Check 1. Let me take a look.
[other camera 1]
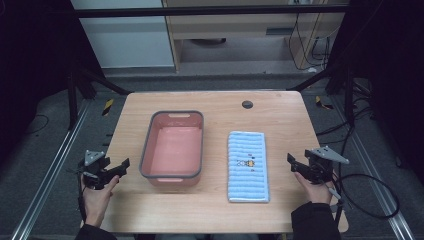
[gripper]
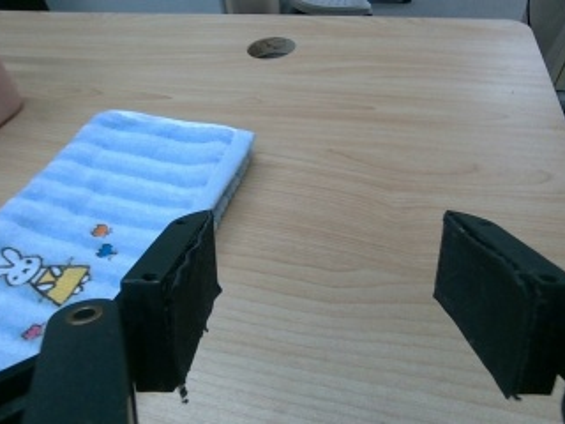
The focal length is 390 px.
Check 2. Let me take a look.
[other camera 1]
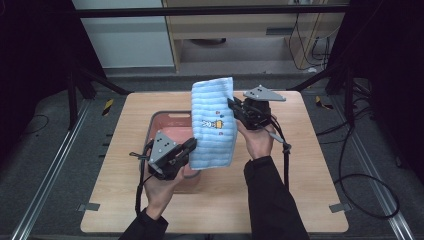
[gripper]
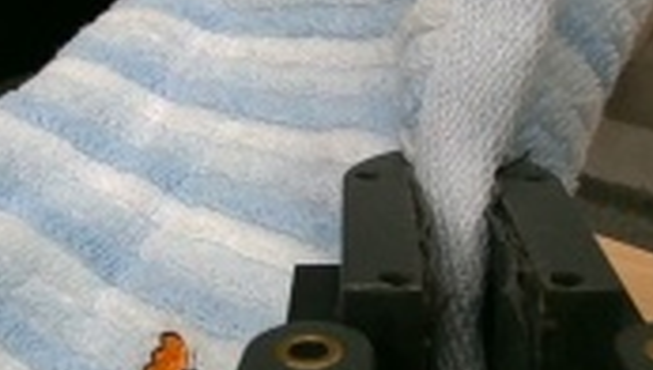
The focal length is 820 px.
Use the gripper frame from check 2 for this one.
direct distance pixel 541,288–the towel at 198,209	75 mm
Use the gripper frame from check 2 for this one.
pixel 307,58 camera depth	160 mm
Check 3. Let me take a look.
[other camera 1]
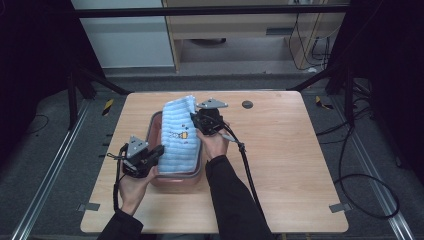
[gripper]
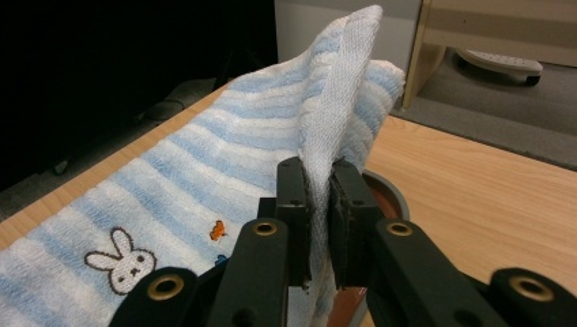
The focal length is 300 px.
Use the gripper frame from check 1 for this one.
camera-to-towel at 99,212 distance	224 mm
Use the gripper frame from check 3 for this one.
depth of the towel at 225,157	154 mm
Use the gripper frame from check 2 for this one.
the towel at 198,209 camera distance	139 mm
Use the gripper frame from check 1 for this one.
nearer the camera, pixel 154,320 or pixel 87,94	pixel 154,320
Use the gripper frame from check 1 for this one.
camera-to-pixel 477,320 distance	82 mm
